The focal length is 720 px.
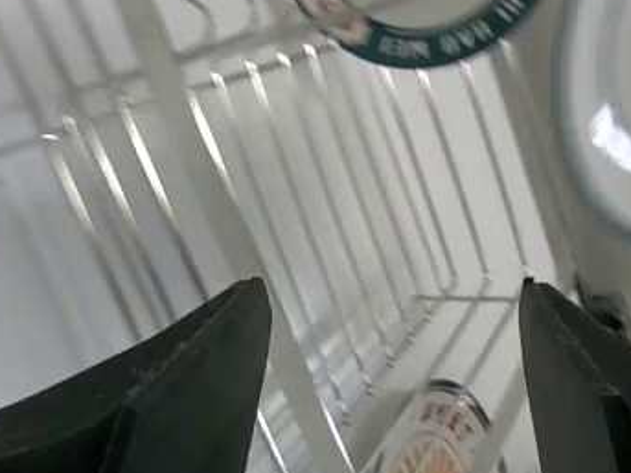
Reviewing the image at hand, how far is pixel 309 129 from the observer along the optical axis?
0.46 metres

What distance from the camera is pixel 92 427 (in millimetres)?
80

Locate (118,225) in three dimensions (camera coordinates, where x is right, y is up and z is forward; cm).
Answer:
(-8.5, 0.5, 33.0)

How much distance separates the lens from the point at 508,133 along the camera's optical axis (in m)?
0.75

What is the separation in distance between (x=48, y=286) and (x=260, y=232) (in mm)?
130

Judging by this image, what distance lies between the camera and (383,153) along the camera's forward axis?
527 millimetres

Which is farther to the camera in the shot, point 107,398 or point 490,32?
point 490,32

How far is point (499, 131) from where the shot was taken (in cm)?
73.0

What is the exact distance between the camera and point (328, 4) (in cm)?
45.4

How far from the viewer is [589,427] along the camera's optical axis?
0.08 metres

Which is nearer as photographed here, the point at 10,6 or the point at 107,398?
the point at 107,398

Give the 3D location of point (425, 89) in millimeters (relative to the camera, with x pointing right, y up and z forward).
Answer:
(94, 125, 604)

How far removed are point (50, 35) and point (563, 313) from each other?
10.78 inches

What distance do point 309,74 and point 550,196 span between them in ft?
1.53

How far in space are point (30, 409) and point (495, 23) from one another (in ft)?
1.33

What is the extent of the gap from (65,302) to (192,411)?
214mm

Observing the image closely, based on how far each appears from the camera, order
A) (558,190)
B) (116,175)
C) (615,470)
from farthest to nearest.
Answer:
(558,190) → (116,175) → (615,470)

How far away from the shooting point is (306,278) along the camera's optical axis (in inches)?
16.87

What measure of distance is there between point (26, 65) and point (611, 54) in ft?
0.78

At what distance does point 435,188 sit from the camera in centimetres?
58.3

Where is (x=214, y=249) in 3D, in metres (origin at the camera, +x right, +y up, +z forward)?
(-0.049, -0.006, 0.373)

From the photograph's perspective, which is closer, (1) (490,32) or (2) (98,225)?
(2) (98,225)

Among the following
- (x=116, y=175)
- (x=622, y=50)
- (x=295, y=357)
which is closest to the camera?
(x=295, y=357)
